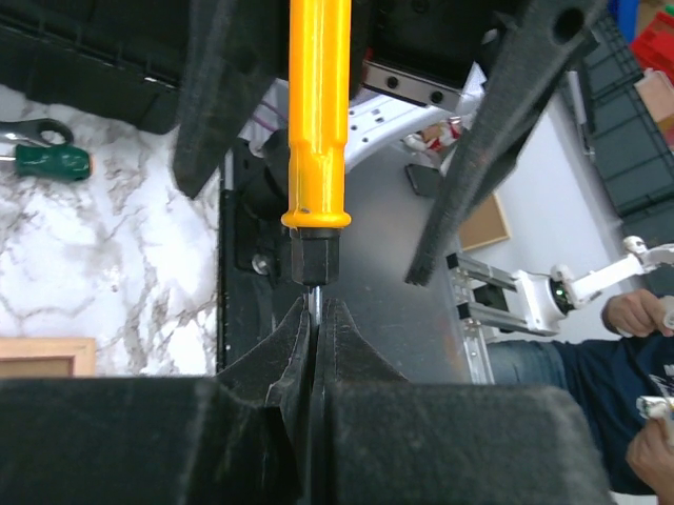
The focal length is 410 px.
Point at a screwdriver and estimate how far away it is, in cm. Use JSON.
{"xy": [64, 162], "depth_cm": 37.6}
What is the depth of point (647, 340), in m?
0.944
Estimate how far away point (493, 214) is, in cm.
247.9
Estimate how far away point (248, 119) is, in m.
0.161
